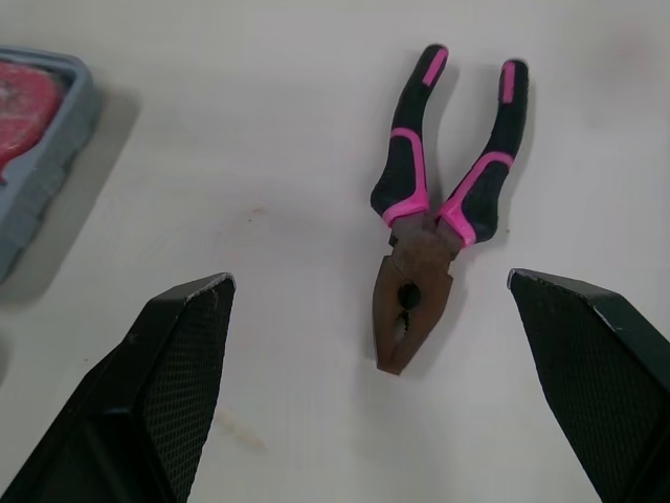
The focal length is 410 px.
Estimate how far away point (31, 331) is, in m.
0.158
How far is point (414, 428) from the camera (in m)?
0.141
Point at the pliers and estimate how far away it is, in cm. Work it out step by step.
Location: (412, 285)
Opposite edges: (371, 193), (496, 228)
Apparent span = sqrt((496 - 371)^2 + (228 - 193)^2) = 130 px
True span ≈ 5.1 cm
Depth = focal length * true span / apparent span = 410 * 5.1 / 130 = 16.1 cm
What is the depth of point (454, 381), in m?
0.146
